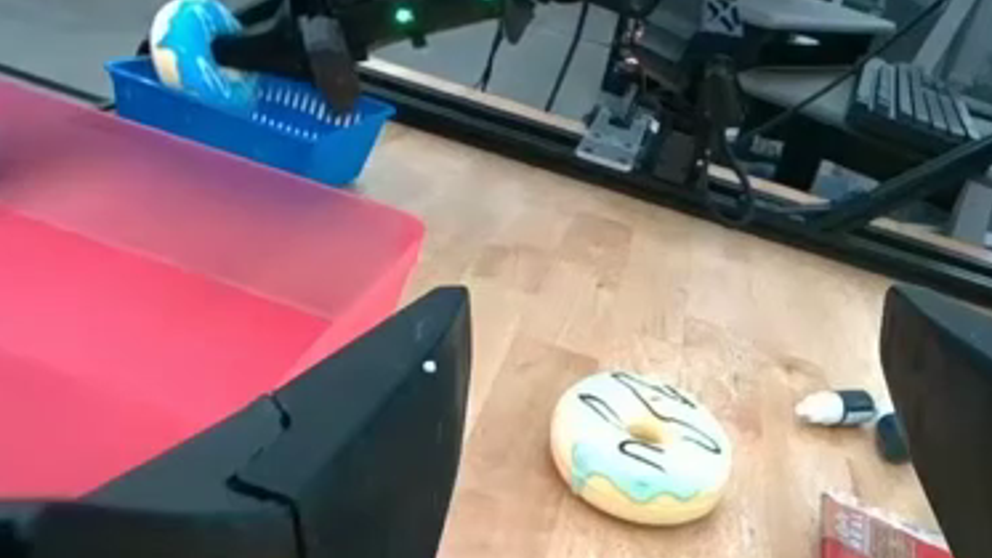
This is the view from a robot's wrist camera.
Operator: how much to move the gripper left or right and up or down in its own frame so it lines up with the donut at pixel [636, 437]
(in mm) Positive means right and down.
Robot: [7, 183]
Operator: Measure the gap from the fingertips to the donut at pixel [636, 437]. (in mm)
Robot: 283
